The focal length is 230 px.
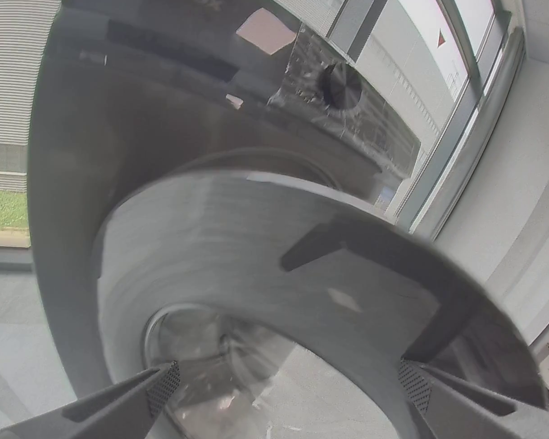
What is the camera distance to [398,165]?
15.91 inches

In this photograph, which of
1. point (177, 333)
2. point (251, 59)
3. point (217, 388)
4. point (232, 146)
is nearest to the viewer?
point (251, 59)

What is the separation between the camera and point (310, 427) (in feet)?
1.83

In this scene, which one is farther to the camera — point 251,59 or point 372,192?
point 372,192

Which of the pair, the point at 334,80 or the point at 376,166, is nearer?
the point at 334,80

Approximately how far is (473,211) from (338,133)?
2383 millimetres

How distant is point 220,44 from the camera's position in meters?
0.18

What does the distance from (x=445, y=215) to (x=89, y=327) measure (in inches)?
99.18

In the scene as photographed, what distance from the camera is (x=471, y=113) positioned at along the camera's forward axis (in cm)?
164.1

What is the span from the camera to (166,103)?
7.36 inches

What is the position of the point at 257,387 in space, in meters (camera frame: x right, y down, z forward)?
(-0.060, 0.540, 0.638)

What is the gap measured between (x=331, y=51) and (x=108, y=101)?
0.23 metres

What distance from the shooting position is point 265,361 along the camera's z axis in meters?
0.60

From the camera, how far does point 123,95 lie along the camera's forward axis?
165 mm

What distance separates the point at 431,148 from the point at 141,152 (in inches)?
82.77

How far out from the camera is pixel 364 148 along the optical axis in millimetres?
333

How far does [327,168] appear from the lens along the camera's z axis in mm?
325

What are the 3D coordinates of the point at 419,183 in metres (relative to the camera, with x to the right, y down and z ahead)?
(1.229, -0.332, 1.796)

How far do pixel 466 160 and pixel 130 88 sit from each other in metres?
2.48

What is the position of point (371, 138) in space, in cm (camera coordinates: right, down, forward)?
(14.3, -12.4, 33.0)

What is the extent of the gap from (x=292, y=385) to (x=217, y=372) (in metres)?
0.35

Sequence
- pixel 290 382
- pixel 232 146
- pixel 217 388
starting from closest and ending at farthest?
pixel 232 146 < pixel 217 388 < pixel 290 382

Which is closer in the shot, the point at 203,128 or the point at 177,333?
the point at 203,128
